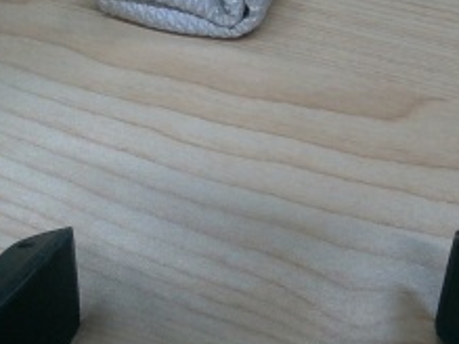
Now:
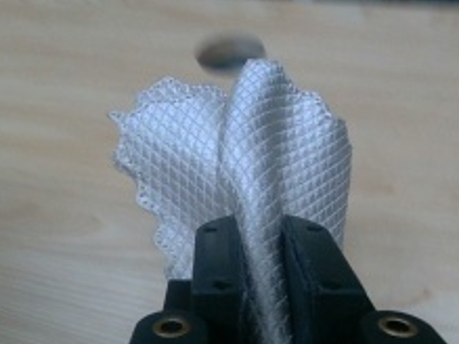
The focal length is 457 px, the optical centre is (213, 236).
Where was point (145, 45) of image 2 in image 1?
out of view
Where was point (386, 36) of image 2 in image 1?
out of view
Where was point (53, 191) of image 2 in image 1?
out of view
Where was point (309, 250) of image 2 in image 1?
on the gripper
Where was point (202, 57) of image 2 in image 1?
out of view
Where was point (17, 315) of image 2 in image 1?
out of view
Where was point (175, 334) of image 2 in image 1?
on the gripper
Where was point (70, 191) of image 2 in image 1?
out of view
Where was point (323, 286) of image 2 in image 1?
on the gripper
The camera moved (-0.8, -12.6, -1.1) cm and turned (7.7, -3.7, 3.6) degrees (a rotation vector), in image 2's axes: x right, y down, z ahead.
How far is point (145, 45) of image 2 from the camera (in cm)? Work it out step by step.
In image 1: out of view, so can't triangulate
Depth by eye ≈ 32.3 cm
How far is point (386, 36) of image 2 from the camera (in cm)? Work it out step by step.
In image 1: out of view, so can't triangulate
Depth by eye ≈ 29.9 cm
